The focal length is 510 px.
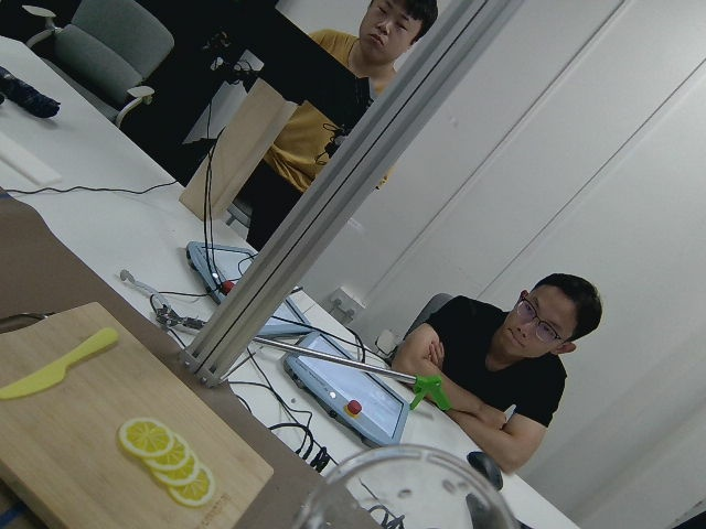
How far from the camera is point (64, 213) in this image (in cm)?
100.2

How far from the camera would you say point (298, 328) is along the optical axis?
116.7 centimetres

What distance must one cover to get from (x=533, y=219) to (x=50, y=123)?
197.0cm

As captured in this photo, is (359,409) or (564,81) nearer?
(359,409)

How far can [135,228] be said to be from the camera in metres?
1.12

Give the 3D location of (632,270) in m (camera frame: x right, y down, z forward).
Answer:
(1.281, 0.036, 2.346)

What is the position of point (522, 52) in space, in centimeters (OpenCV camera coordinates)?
(74.6, -93.6, 226.4)

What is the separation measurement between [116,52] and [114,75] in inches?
5.15

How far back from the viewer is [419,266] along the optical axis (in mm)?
2576

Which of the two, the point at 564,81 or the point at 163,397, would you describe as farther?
the point at 564,81

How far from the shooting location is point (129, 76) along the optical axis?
238.2 centimetres

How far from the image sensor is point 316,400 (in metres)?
1.04

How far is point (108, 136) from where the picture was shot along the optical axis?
4.608ft

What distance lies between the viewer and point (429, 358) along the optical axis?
4.614ft

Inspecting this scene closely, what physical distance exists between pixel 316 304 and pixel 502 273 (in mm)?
1380

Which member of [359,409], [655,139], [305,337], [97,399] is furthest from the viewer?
[655,139]

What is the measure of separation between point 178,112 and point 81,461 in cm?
231.1

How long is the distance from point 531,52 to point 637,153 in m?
0.65

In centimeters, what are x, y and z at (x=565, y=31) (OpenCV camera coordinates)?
(91.5, -100.5, 220.8)

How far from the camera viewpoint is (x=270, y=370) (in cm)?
103.2

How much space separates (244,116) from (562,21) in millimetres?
1636

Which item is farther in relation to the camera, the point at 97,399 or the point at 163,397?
the point at 163,397

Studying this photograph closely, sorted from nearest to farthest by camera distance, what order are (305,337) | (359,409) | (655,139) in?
(359,409) < (305,337) < (655,139)
